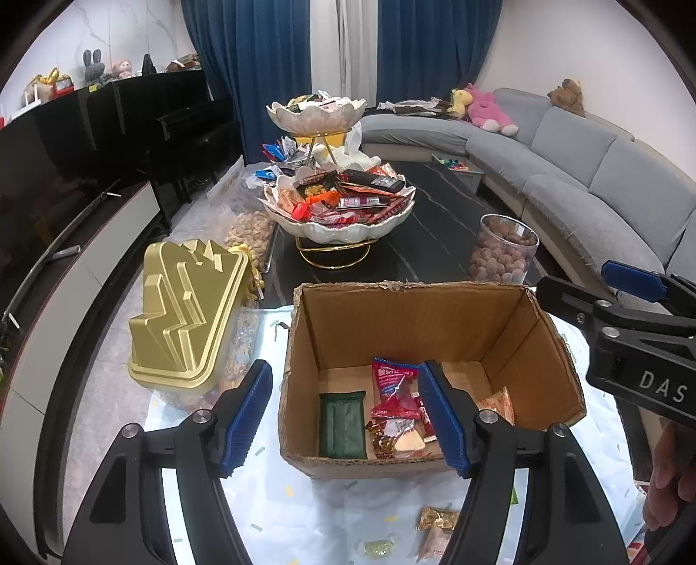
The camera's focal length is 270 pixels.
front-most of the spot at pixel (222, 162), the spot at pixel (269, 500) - The spot at pixel (269, 500).
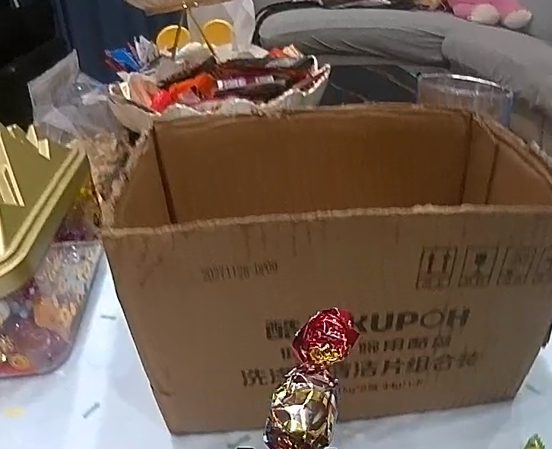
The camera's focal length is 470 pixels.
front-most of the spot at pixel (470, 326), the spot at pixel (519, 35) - The spot at pixel (470, 326).
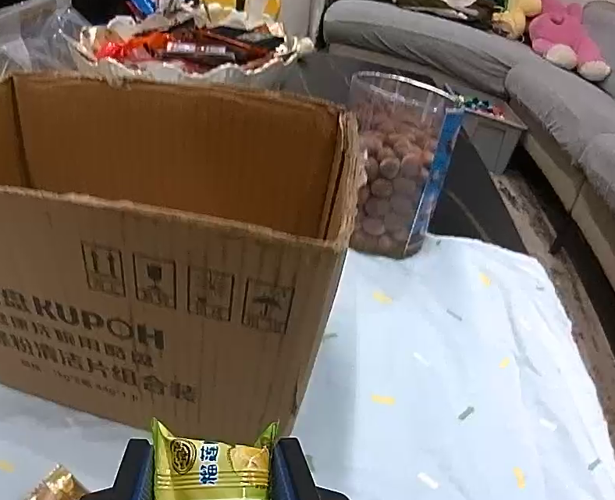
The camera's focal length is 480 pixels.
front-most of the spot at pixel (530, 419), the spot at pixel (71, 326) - The spot at pixel (71, 326).
